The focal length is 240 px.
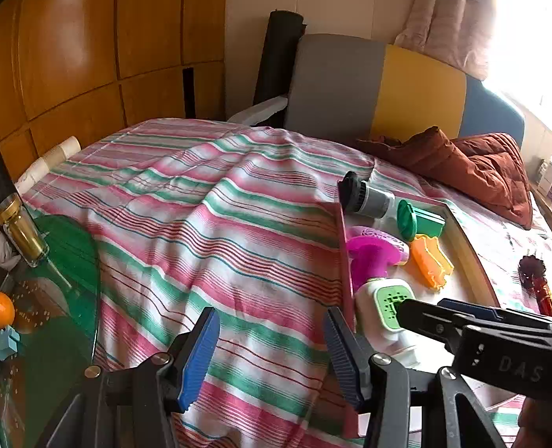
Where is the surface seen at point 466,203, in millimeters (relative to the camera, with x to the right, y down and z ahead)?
(402, -54, 397)

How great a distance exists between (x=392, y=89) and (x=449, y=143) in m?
0.584

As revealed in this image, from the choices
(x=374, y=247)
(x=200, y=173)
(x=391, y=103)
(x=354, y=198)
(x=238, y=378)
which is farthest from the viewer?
(x=391, y=103)

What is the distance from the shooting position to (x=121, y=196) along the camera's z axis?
33.0cm

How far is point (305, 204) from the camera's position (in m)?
0.325

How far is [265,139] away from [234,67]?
1078mm

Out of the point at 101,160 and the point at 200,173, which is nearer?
the point at 200,173

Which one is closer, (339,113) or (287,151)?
(287,151)

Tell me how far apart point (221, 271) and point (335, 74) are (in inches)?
38.90

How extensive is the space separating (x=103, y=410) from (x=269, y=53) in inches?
50.70

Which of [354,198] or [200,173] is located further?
[200,173]

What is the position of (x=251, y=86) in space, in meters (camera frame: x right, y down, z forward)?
(-0.143, -0.822, 1.273)

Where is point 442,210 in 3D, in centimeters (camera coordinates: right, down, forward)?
(26.0, -2.8, 31.3)

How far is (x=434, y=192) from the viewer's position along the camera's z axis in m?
0.402

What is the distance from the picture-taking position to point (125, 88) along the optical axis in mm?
681

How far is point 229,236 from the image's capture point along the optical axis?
10.80 inches

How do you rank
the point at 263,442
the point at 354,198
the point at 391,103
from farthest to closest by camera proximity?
the point at 391,103
the point at 354,198
the point at 263,442

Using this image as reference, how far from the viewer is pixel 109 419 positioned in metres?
0.042

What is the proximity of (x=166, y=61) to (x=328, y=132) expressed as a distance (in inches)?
31.35

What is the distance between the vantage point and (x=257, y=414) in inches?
5.20

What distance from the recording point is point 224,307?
204mm

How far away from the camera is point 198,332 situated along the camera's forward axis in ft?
0.301

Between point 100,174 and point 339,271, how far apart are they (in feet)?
1.565
